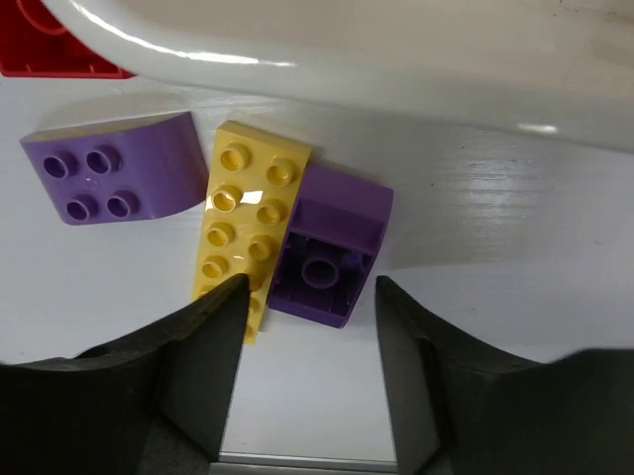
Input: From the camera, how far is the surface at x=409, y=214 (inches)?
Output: about 5.7 in
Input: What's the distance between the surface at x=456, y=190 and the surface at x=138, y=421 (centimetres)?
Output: about 11.6 cm
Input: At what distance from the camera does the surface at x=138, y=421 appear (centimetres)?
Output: about 6.5 cm
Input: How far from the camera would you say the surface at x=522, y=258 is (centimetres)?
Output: about 14.8 cm
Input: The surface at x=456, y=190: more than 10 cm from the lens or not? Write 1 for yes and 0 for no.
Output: 1
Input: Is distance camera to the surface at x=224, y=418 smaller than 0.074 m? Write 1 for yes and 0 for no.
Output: 0
